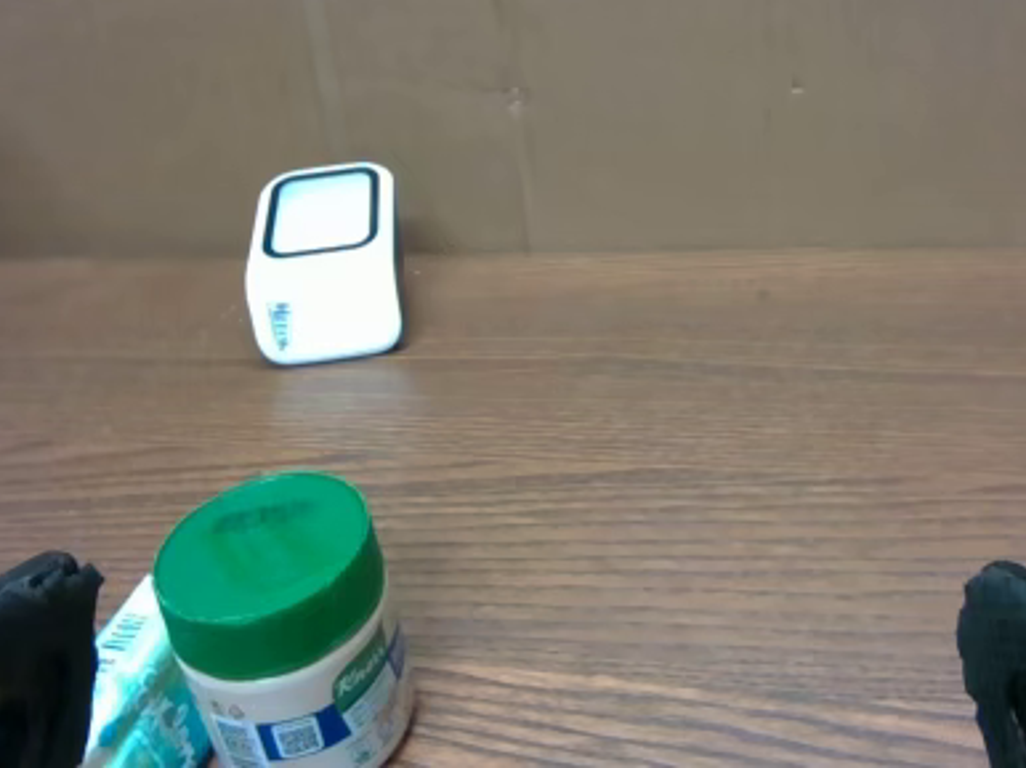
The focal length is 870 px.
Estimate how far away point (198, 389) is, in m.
0.519
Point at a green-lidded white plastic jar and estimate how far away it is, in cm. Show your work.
Position in the image: (272, 572)
Opposite edges: (178, 658), (389, 604)
Size in pixels = √((389 − 178)² + (658 − 604)²) = 218 px
Real size ≈ 6.1 cm
Distance = focal length × real size / size in pixels = 870 × 6.1 / 218 = 24.3 cm
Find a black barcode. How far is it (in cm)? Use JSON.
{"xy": [229, 729], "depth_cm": 25.3}
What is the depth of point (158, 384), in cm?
53.1
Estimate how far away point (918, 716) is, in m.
0.278
